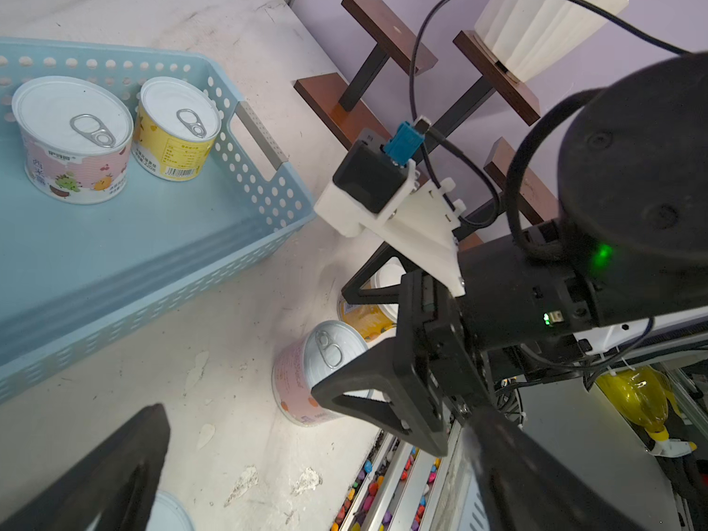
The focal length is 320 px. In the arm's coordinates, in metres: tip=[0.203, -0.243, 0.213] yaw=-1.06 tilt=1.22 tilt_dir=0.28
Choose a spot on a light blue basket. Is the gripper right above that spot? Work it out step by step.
Light blue basket: pixel (20, 279)
Spot straight below the gripper: (178, 479)
Gap right in the picture ≈ -0.143 m
Gap up in the picture ≈ 0.107 m
Picture right, in the arm's axes = (cos(yaw), sin(yaw)) = (cos(-1.06), sin(-1.06)) = (0.489, -0.872)
Picture up, in the arm's axes = (-sin(yaw), cos(yaw)) = (0.872, 0.489)
Move = gap right × picture right + gap up × picture up = -0.143 × (0.489, -0.872) + 0.107 × (0.872, 0.489) = (0.023, 0.177) m
Goal = tip + move = (0.203, -0.243) + (0.023, 0.177) = (0.226, -0.066) m
Length of the move = √(0.023² + 0.177²) = 0.178 m
Lined up (within 0.02 m)? 0.178 ≥ 0.02, so no
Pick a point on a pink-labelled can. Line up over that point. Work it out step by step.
Pink-labelled can: pixel (76, 125)
Spot straight below the gripper: (178, 479)
Gap right in the picture ≈ -0.148 m
Gap up in the picture ≈ 0.204 m
Picture right, in the arm's axes = (cos(yaw), sin(yaw)) = (cos(-1.06), sin(-1.06)) = (0.489, -0.872)
Picture up, in the arm's axes = (-sin(yaw), cos(yaw)) = (0.872, 0.489)
Move = gap right × picture right + gap up × picture up = -0.148 × (0.489, -0.872) + 0.204 × (0.872, 0.489) = (0.106, 0.229) m
Goal = tip + move = (0.203, -0.243) + (0.106, 0.229) = (0.309, -0.014) m
Length of the move = √(0.106² + 0.229²) = 0.252 m
Lined up to begin with (within 0.02 m)? 0.252 ≥ 0.02, so no
